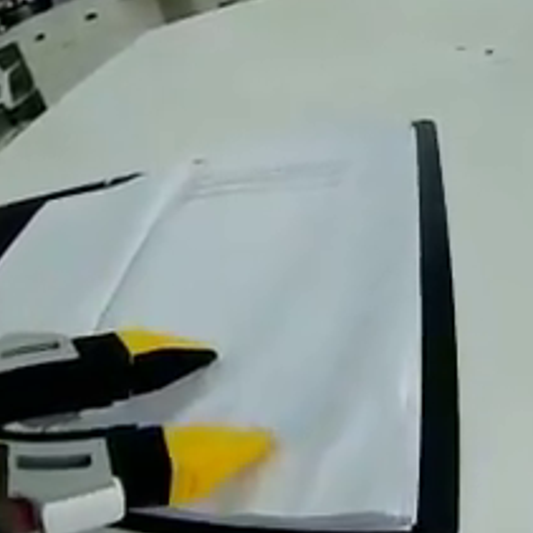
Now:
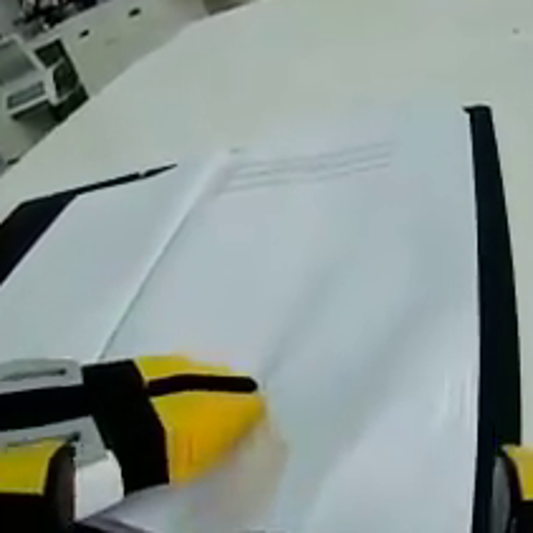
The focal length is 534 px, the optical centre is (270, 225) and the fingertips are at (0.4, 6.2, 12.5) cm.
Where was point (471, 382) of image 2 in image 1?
[415, 366]
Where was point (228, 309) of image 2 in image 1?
[198, 310]
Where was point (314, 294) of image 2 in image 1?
[276, 297]
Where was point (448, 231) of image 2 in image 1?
[394, 239]
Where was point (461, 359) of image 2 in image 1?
[407, 349]
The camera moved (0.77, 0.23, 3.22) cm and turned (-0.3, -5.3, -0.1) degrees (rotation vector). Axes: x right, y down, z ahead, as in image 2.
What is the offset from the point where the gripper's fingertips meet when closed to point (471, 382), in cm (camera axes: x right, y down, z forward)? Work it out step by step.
Same point in image 1: (415, 366)
Lens distortion: too large to triangulate
Depth by eye ≈ 17.9 cm
Right of the camera ≈ 7.3 cm
Down from the camera ≈ 5.7 cm
From the fingertips = (right, down, depth) − fingertips = (7.3, 5.7, 17.9) − (0.4, 6.2, 12.5) = (6.9, -0.5, 5.4) cm
Between the fingers? no
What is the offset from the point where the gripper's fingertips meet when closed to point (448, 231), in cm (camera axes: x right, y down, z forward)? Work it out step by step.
Same point in image 1: (394, 239)
Lens distortion: small
With the camera's turn undone = (394, 239) rotated by (0.3, 5.3, 0.1) degrees = (447, 237)
Parallax in y = 237 − 231 = 6 px, too small to triangulate
Depth by eye ≈ 25.4 cm
Right of the camera ≈ 8.8 cm
Down from the camera ≈ 0.3 cm
From the fingertips = (right, down, depth) − fingertips = (8.8, 0.3, 25.4) − (0.4, 6.2, 12.5) = (8.4, -5.9, 12.9) cm
Between the fingers? no
